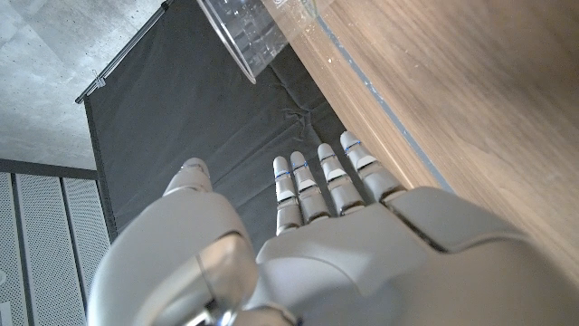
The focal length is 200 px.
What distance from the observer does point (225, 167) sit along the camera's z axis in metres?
0.63

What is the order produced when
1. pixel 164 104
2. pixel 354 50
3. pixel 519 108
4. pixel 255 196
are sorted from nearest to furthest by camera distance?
pixel 519 108 < pixel 354 50 < pixel 255 196 < pixel 164 104

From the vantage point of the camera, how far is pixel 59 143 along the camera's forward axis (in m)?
1.22

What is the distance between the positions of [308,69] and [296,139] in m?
0.18

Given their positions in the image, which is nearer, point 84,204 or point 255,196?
point 255,196

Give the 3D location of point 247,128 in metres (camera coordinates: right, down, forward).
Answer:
(-0.118, -0.115, 0.628)

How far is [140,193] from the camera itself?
0.72m

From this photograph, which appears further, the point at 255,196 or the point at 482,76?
the point at 255,196

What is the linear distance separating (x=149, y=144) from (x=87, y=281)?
39.73 inches

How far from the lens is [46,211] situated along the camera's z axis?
1186 mm

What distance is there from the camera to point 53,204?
123.1 cm

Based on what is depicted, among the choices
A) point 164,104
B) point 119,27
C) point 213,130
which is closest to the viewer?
point 213,130

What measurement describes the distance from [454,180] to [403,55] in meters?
0.13

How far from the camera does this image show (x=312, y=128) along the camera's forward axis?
56.1 centimetres

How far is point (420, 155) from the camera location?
0.24m

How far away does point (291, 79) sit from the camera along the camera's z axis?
61.1cm

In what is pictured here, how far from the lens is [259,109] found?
0.63m

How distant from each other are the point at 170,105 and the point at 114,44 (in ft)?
1.75

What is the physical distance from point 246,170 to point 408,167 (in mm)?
427

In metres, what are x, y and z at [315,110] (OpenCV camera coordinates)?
(0.085, -0.151, 0.568)

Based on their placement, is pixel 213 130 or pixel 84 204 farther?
pixel 84 204

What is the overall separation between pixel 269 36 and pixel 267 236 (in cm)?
46.7

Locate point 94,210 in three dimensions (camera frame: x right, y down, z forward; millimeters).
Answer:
(-1298, 264, 1371)
